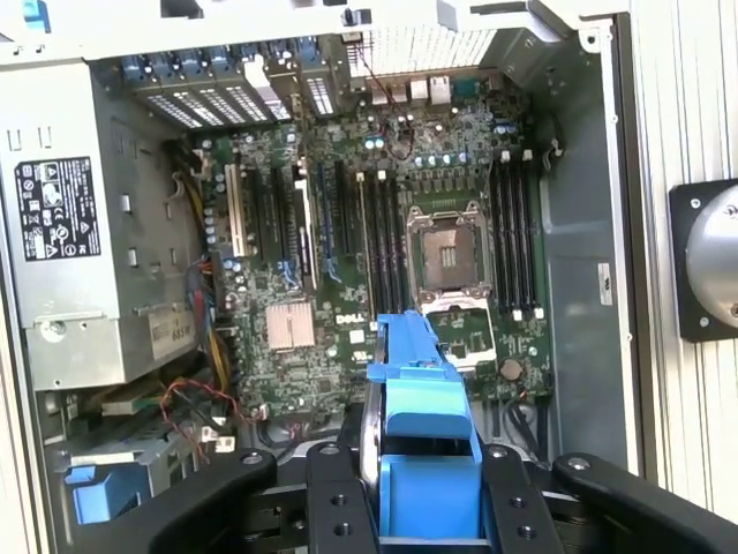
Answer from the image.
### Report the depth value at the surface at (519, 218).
approximately 43.3 cm

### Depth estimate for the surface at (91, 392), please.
approximately 34.3 cm

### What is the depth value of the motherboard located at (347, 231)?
approximately 43.4 cm

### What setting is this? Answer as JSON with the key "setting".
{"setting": "inside an open desktop computer case"}

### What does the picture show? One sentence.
A black robotic gripper with a blue object between its fingers is over an open desktop computer case, with the circuit board and power supply visible inside.

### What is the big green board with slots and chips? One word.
Motherboard

